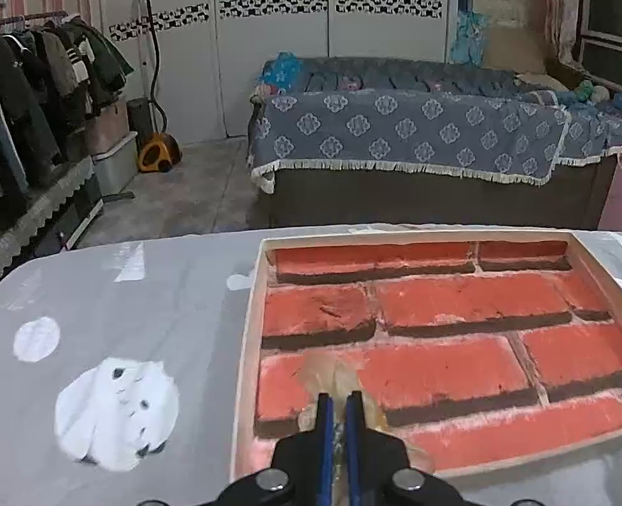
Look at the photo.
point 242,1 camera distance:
2.73 m.
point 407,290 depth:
0.34 m.
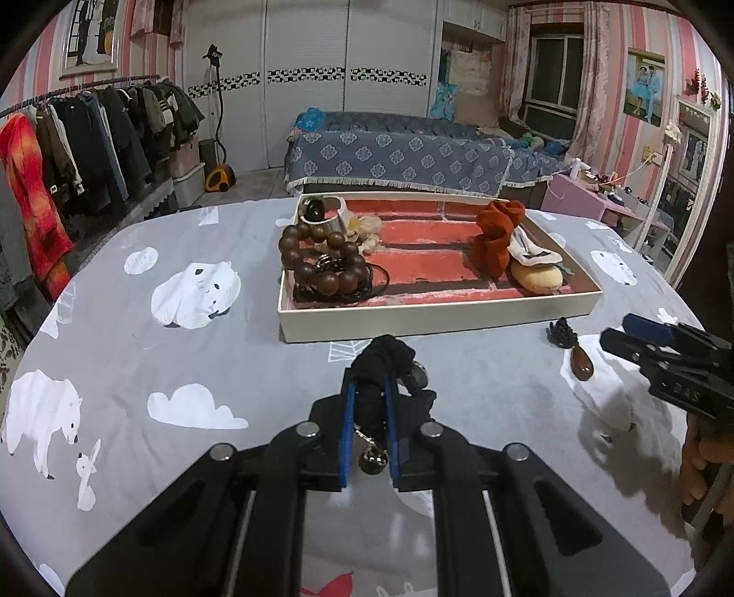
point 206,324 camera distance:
0.22 m.
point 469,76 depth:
2.58 m.
